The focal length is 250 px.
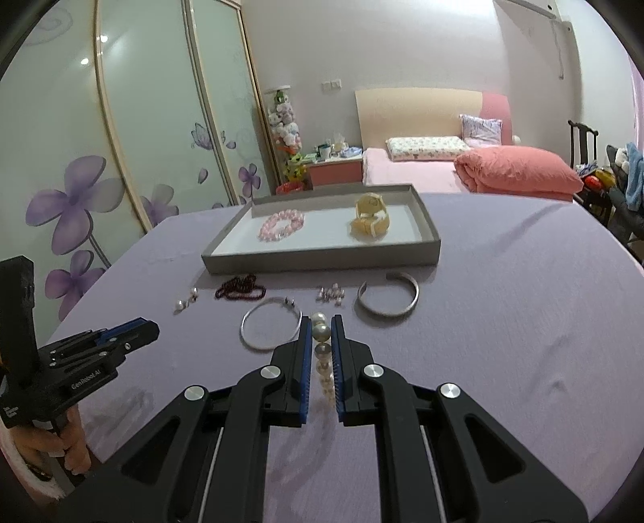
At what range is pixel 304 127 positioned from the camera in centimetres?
207.4

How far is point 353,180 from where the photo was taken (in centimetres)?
196.6

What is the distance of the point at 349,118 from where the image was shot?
1.96 metres

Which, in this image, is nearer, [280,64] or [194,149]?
[194,149]

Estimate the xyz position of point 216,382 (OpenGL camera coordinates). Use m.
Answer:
(-0.101, -0.116, -0.202)

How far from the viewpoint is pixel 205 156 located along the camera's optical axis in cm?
135.8

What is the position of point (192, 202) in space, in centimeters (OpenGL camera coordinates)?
(-74.3, 33.9, -127.2)

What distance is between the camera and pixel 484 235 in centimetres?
31.3

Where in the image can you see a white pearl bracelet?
(322, 350)

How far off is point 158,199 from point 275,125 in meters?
1.33

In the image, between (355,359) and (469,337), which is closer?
(355,359)

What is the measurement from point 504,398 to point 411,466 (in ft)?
0.57

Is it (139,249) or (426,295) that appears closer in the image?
(426,295)

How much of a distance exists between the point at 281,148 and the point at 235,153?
0.55 meters

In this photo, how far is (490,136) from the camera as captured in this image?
1579 millimetres

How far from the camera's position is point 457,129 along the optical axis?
1.73 meters

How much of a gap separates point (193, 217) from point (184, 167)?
0.84 metres

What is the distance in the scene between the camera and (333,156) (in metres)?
1.98
